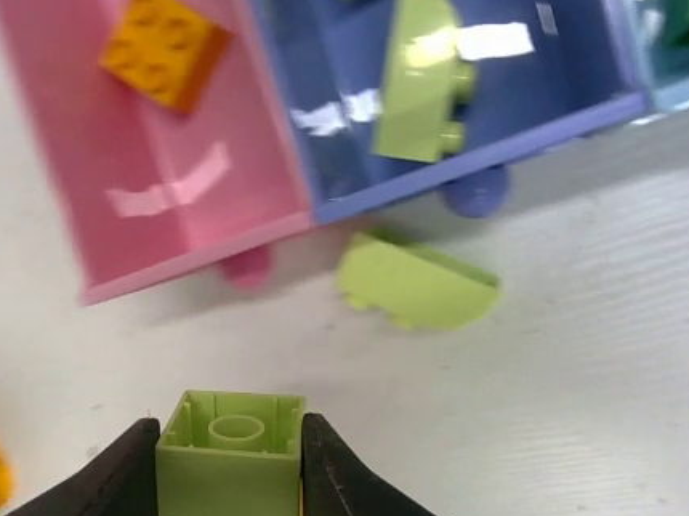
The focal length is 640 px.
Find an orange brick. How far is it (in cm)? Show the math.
Location: (164, 48)
Endpoints: (120, 24), (211, 72)
Size in pixels = √((211 − 120)² + (72 − 24)²) = 103 px
Physical size ≈ 3.5 cm
Depth = focal length × physical size / size in pixels = 640 × 3.5 / 103 = 21.7 cm
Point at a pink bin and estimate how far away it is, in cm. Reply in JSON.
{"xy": [167, 193], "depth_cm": 24.5}
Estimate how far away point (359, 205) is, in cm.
15.1
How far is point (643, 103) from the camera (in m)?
0.127
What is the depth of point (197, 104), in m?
0.236
